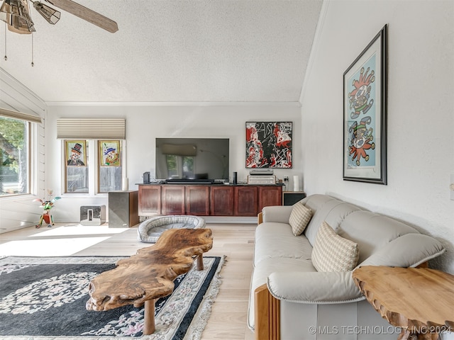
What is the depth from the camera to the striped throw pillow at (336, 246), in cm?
142.6
